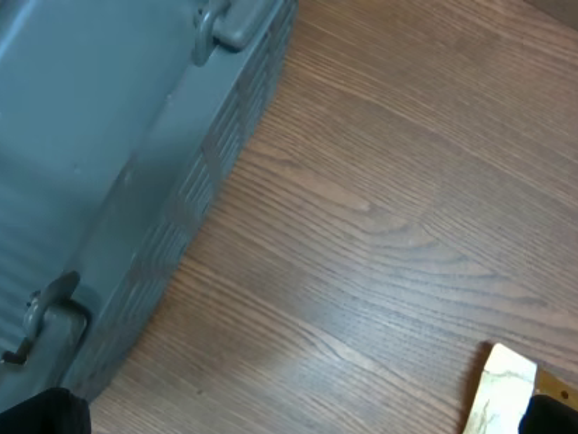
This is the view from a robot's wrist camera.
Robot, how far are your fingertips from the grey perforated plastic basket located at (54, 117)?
It measures 40.6 cm.
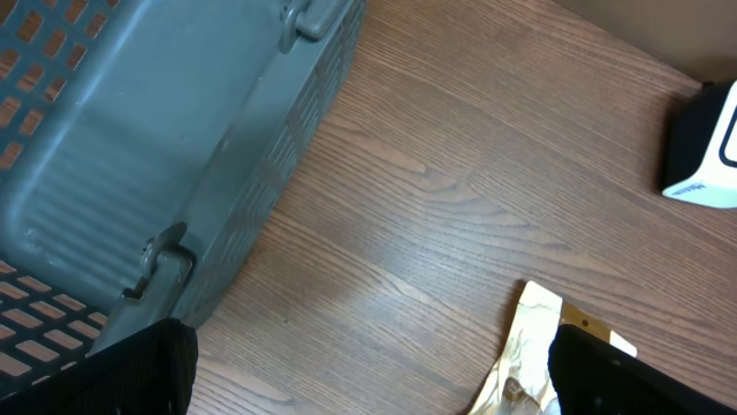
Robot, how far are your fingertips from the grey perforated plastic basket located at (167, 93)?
It measures 40.6 cm.
